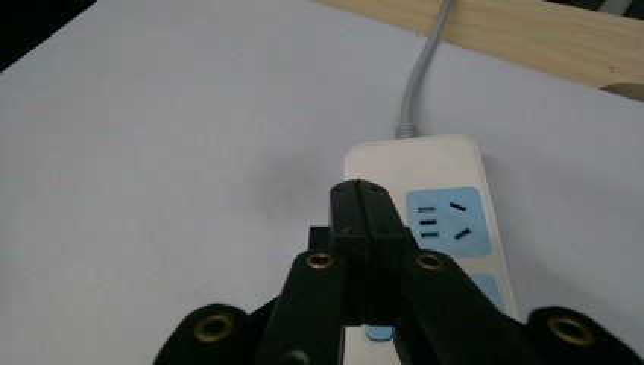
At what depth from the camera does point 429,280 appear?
2.61 inches

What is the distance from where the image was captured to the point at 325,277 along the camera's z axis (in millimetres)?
66

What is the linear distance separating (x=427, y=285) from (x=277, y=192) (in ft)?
0.521

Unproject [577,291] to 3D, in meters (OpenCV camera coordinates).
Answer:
(0.120, 0.050, 0.152)

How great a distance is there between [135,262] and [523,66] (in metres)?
0.288

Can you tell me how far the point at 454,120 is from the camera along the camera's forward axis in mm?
209

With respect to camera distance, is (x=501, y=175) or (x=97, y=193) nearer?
(x=501, y=175)

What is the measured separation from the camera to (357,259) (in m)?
0.077

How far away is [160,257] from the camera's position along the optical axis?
0.701 ft

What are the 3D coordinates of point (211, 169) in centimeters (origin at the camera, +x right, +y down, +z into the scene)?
(-7.9, -1.0, 23.8)

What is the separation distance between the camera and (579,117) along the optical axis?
0.190 meters

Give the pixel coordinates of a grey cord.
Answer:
(421, 72)

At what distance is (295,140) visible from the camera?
0.231 m

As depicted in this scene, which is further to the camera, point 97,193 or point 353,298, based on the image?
point 97,193

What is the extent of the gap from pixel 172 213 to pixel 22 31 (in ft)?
1.349

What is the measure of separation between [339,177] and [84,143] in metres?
0.236

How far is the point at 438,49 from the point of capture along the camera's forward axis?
0.240m

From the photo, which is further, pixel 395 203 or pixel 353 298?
pixel 395 203
